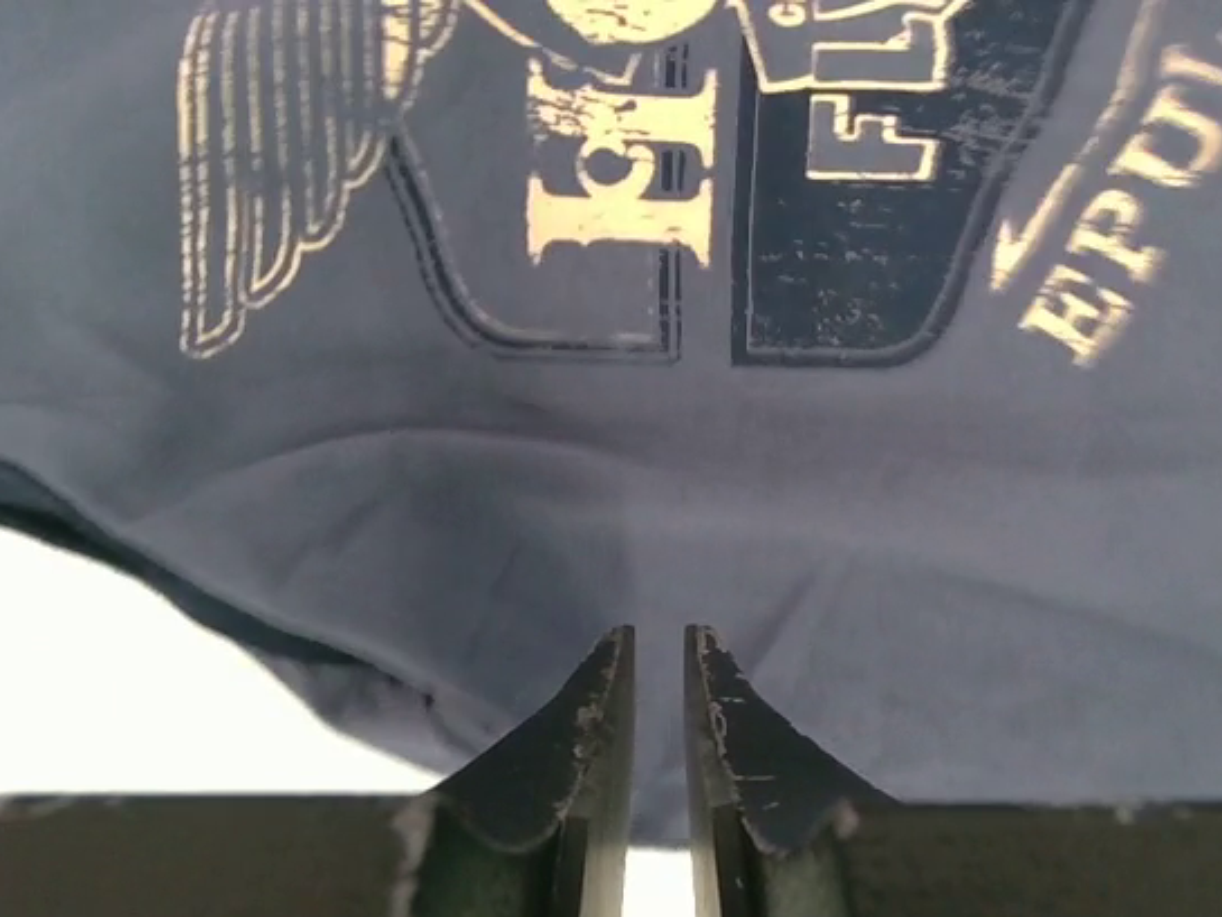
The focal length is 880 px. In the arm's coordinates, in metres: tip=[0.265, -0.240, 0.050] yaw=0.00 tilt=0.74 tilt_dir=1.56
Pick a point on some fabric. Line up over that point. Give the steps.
Fabric: pixel (911, 346)
Spot straight below the gripper: (656, 603)
Gap right in the picture ≈ 0.054 m
Gap up in the picture ≈ 0.053 m
Picture right, in the arm's axes = (cos(yaw), sin(yaw)) = (cos(0.00), sin(0.00)) = (1.000, 0.000)
Picture up, in the arm's axes = (-sin(yaw), cos(yaw)) = (0.000, 1.000)
Move = gap right × picture right + gap up × picture up = 0.054 × (1.000, 0.000) + 0.053 × (0.000, 1.000) = (0.054, 0.053) m
Goal = tip + move = (0.265, -0.240) + (0.054, 0.053) = (0.319, -0.187) m
Length of the move = √(0.054² + 0.053²) = 0.076 m
Lined up before the move (within 0.02 m)? 0.076 ≥ 0.02, so no
